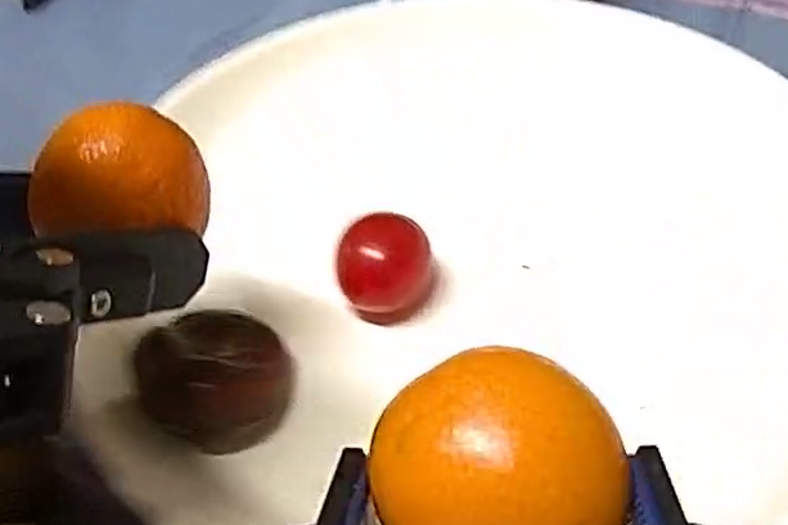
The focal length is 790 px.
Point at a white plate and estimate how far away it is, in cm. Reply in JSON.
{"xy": [642, 206], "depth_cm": 26.5}
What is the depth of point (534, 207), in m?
0.265
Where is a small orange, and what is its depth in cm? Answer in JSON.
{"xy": [113, 166], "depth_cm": 15.4}
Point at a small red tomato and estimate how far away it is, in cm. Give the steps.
Location: (385, 252)
Edge pixels: (372, 215), (397, 317)
Apparent span = √((397 − 372)² + (317 − 215)²) = 105 px
Physical span ≈ 3.0 cm
Depth = focal length × physical span ÷ apparent span = 790 × 3.0 ÷ 105 = 22.6 cm
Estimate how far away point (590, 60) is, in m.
0.303
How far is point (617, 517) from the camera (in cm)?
10.6
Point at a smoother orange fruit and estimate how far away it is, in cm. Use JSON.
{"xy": [499, 473], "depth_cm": 10.0}
